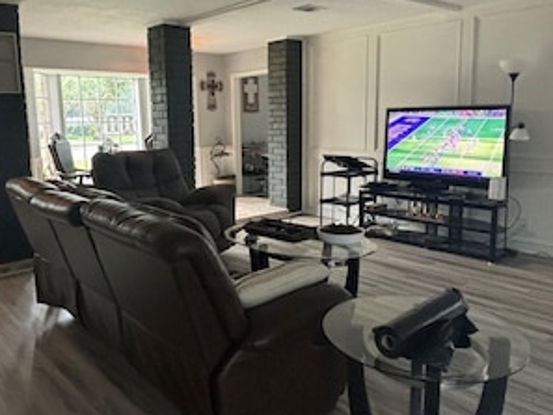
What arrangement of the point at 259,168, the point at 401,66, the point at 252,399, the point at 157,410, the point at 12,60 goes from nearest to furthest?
the point at 252,399
the point at 157,410
the point at 12,60
the point at 401,66
the point at 259,168

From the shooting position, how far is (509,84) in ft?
15.4

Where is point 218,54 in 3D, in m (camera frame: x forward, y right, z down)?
(7.78, -0.95, -2.47)

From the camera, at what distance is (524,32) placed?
454 centimetres

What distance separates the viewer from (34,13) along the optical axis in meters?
4.45

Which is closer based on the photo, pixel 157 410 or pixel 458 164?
pixel 157 410

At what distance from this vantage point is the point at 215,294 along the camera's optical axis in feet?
5.55

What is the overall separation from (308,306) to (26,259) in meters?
3.33

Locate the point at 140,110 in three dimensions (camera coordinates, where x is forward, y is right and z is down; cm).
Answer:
(711, -203, -145)

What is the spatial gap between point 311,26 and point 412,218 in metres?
2.49

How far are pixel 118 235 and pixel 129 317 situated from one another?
0.57 meters

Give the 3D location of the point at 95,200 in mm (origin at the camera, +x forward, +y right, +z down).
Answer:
(2155, -816, -37)

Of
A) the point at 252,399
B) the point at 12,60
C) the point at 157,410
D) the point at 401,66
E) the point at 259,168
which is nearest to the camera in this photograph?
the point at 252,399

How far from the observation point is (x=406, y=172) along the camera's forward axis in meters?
5.01

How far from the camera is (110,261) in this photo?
2050mm

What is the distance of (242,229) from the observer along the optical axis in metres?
3.78

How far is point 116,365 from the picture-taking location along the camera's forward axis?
261cm

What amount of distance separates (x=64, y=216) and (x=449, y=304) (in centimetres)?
168

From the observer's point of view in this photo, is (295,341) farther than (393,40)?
No

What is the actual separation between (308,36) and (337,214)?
7.61 feet

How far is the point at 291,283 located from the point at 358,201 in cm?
341

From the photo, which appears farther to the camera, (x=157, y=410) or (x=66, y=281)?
(x=66, y=281)

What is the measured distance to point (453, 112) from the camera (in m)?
4.65
